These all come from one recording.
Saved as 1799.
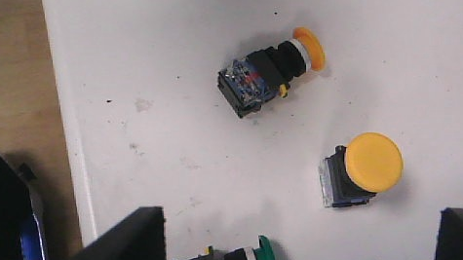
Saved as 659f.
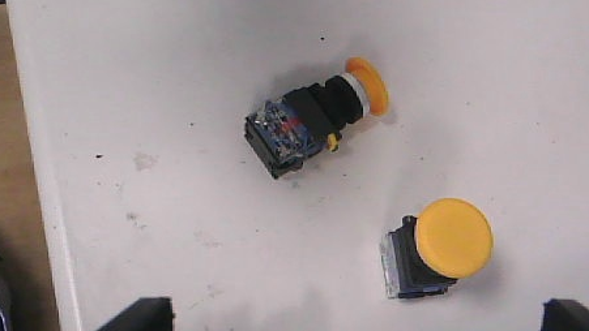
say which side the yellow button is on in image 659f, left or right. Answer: Right.
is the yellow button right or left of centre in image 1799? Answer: Right.
